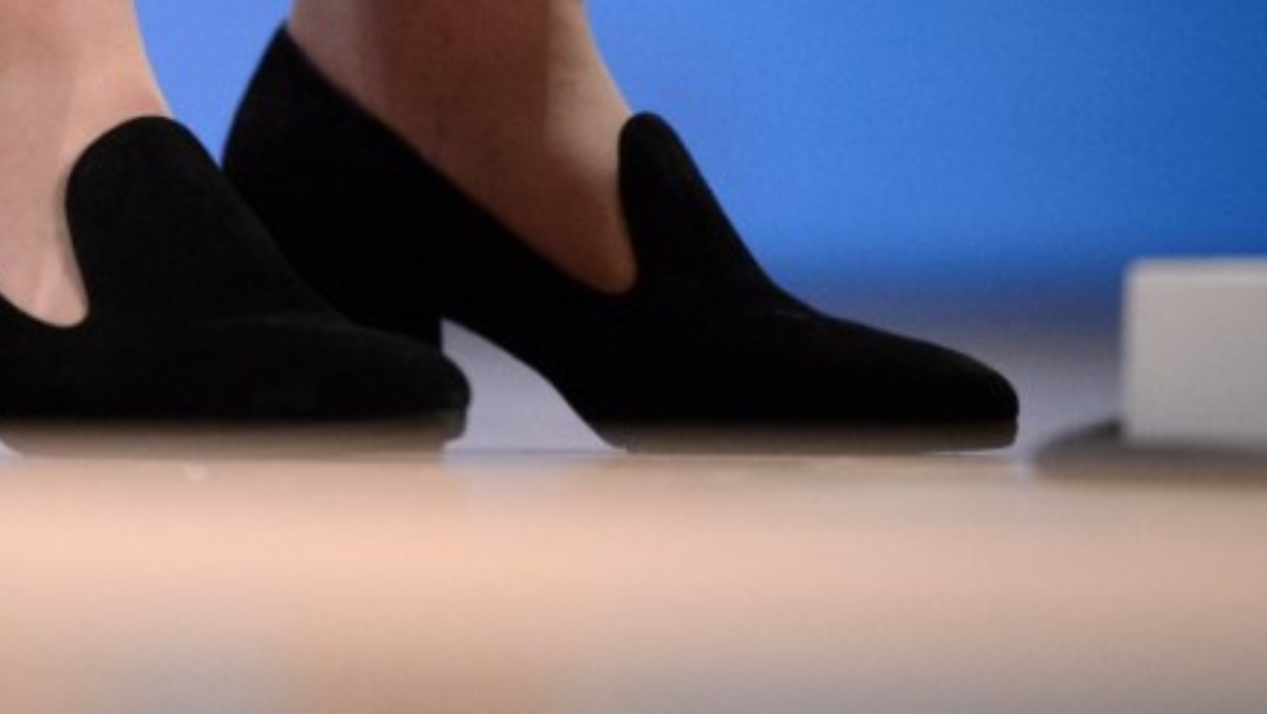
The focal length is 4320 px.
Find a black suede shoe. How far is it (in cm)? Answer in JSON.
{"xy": [575, 327], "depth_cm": 138.6}
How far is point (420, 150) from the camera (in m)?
1.446
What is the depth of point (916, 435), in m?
1.317
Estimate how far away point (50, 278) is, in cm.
129.5
